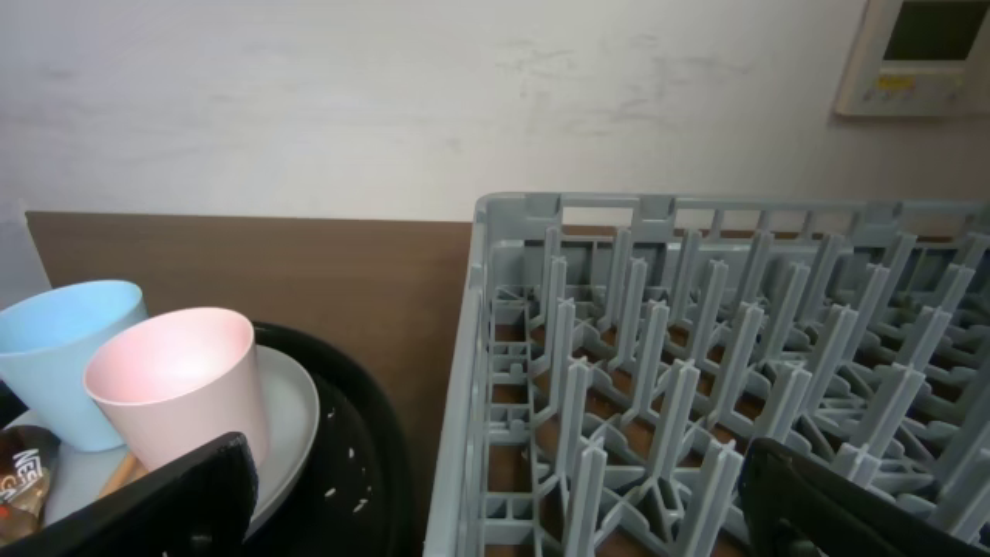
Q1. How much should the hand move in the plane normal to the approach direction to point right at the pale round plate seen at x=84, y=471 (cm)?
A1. 23.5 cm left and 14.9 cm down.

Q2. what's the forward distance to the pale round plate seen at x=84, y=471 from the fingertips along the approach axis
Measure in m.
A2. 0.140 m.

